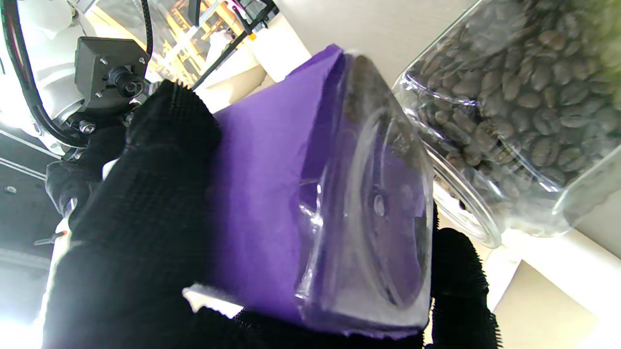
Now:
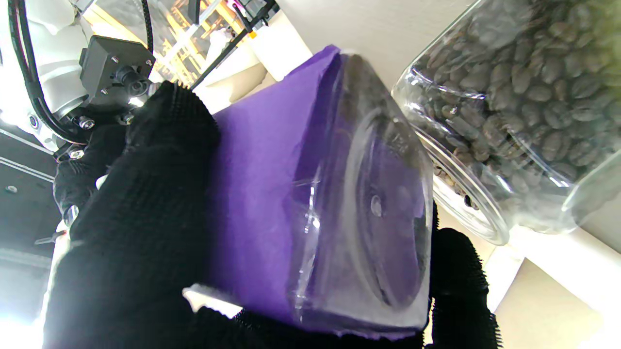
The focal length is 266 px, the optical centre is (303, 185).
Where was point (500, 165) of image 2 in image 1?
[491, 169]
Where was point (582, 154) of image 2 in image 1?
[571, 159]
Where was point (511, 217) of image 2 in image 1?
[502, 221]
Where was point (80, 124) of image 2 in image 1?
[81, 129]
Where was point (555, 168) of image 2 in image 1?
[544, 173]
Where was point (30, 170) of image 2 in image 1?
[30, 171]
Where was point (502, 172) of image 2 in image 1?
[493, 177]
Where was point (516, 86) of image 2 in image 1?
[507, 93]
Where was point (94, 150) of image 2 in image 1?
[92, 154]
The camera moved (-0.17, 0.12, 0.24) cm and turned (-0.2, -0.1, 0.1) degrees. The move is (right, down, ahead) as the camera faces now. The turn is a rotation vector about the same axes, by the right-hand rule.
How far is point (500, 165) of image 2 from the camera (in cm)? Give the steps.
Match in image 1: (491, 169)
Lens distortion: small
Without the rotation = (491, 169) rotated by (0.2, 0.1, -0.1) degrees = (492, 168)
Parallax in x = 492 - 500 = -8 px, too small to triangulate
Depth by eye ≈ 10.8 cm
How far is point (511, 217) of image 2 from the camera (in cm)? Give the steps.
Match in image 1: (502, 221)
Lens distortion: small
Without the rotation = (502, 221) rotated by (0.2, 0.1, -0.1) degrees = (503, 220)
Parallax in x = 503 - 511 = -8 px, too small to triangulate
Depth by eye ≈ 11.8 cm
